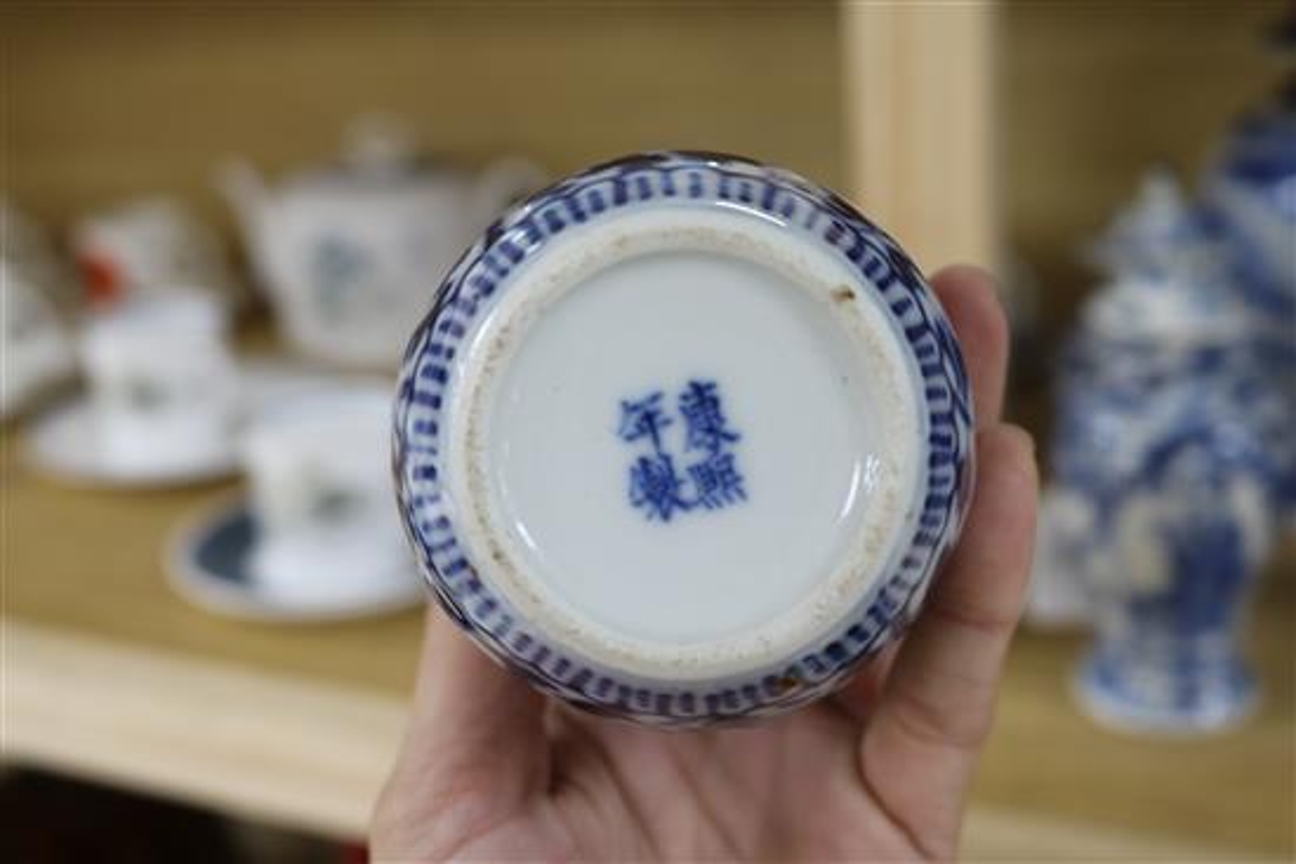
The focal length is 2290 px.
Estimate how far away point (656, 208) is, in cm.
63.3
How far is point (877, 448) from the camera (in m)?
0.635
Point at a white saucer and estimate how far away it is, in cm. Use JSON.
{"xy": [241, 596], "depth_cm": 94.9}
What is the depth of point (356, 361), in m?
1.176
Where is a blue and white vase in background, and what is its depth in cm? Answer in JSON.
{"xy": [1162, 476], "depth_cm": 84.8}
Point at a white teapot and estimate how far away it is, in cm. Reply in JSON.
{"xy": [366, 238], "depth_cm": 114.1}
